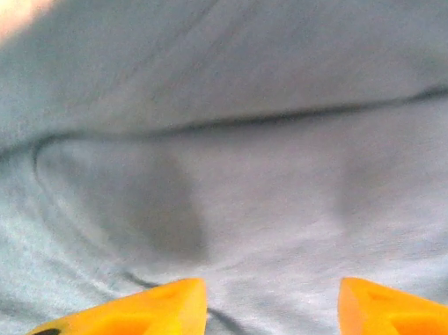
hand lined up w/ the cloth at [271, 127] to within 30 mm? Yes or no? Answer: No
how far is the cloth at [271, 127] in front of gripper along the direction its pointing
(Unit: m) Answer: 0.020
